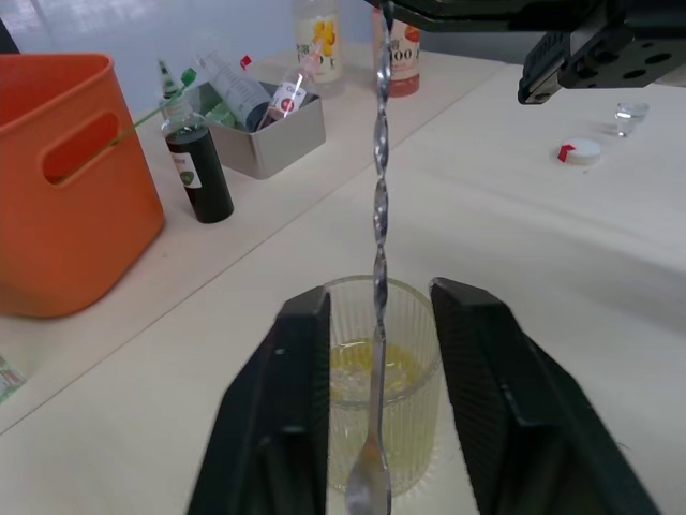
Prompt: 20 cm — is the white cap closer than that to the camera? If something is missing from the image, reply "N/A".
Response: No

